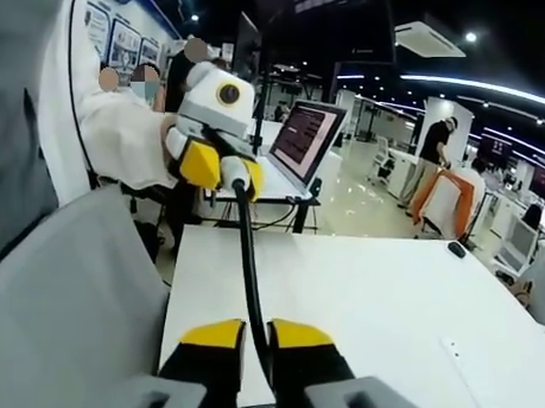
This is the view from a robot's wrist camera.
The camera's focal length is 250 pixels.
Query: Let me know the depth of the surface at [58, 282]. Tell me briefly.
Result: The estimated depth of the surface at [58, 282] from the camera is 19.6 centimetres.
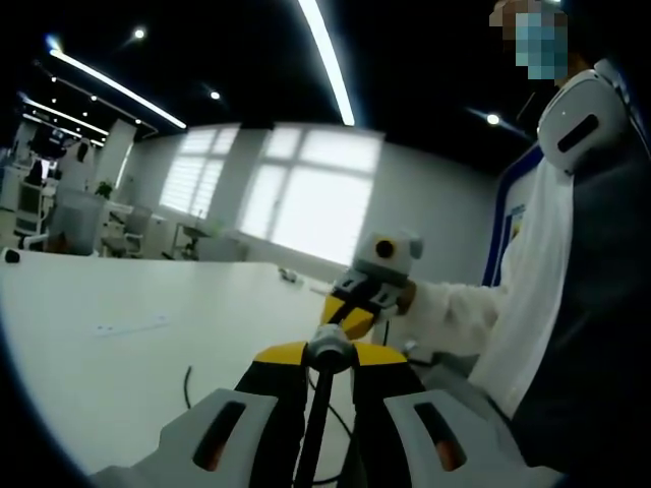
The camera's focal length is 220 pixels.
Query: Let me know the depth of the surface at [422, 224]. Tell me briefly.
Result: The estimated depth of the surface at [422, 224] from the camera is 215.0 centimetres.
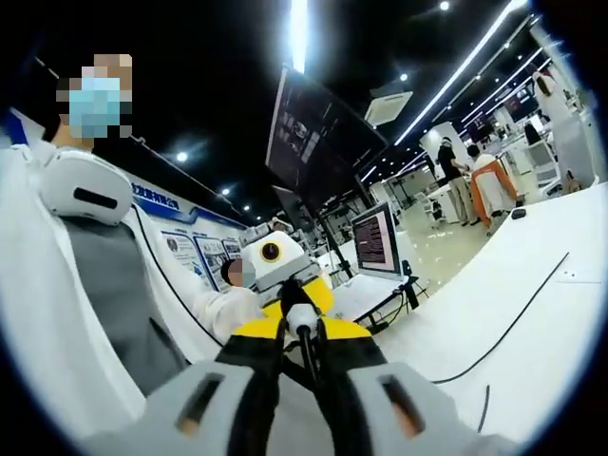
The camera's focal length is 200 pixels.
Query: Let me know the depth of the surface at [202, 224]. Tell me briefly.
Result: The estimated depth of the surface at [202, 224] from the camera is 310.6 centimetres.
